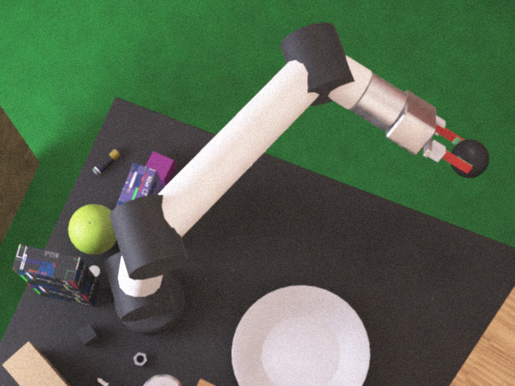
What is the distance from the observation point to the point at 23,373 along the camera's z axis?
2085 mm

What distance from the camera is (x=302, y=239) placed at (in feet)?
7.192

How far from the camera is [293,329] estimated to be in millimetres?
2148

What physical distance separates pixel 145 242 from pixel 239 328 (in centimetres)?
38.8

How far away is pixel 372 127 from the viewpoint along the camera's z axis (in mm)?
3052

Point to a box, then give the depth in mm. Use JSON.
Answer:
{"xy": [57, 275], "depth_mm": 2008}

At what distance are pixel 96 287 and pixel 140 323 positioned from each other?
3.73 inches

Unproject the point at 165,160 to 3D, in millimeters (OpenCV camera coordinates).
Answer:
(-148, -52, 2203)

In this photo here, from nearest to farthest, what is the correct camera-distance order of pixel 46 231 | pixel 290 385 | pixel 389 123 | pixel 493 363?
pixel 493 363
pixel 389 123
pixel 290 385
pixel 46 231

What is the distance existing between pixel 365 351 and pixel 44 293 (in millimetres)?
513

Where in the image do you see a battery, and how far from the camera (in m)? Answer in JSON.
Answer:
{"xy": [106, 162], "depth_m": 2.233}

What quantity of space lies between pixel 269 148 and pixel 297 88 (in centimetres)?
116.3

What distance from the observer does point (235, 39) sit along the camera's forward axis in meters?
3.131

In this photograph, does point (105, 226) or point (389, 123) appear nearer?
point (389, 123)

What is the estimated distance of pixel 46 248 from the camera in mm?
2213

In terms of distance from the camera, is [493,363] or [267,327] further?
[267,327]

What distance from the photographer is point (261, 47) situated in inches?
122.91

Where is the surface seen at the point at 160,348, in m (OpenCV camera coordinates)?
(-0.153, 0.245, 2.156)

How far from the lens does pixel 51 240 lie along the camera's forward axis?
221.6cm
